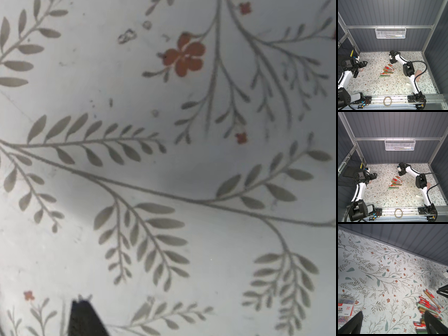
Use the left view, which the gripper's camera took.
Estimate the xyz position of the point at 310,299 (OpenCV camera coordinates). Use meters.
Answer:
(0.045, 0.042, 0.163)

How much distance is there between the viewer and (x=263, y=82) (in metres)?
0.14

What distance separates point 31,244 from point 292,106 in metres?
0.10

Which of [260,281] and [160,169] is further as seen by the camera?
[260,281]

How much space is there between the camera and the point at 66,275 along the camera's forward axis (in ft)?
0.44

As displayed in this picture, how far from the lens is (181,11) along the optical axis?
0.12 m

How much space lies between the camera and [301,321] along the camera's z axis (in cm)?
16.5

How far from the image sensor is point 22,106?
11.5 cm

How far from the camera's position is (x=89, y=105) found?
12.2 centimetres

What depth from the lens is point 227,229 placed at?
148mm

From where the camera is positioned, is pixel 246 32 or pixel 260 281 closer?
pixel 246 32

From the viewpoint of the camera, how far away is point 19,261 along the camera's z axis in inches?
5.06

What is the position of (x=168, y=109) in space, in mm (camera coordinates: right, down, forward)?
(0, -19, 131)

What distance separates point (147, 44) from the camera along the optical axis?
0.404 ft

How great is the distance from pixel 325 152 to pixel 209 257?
0.05 metres

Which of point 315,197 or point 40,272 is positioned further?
point 315,197

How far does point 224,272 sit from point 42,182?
0.07 metres

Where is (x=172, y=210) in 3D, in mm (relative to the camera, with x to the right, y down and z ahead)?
(0, 14, 140)

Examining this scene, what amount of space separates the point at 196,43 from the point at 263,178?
1.95 inches

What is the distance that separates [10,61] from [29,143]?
2.8 centimetres

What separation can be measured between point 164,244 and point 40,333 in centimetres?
5.7
